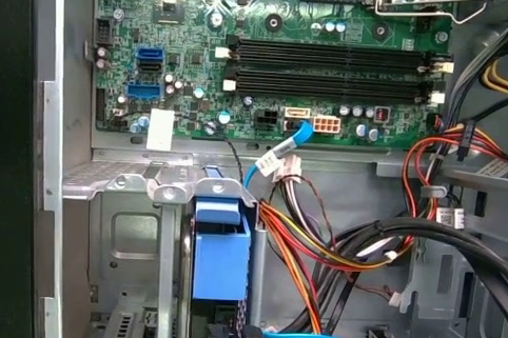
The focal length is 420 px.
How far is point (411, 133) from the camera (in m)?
0.30
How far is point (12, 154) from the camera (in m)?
0.14
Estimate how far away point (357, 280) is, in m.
0.33
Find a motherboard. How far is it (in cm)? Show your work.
Pixel: (245, 31)
Edges: (96, 25), (448, 39)
Apparent span = sqrt((448 - 96)**2 + (39 - 25)**2) = 352 px
Physical span ~ 24.1 cm
Distance from the camera = focal length * physical span / apparent span = 420 * 24.1 / 352 = 28.8 cm
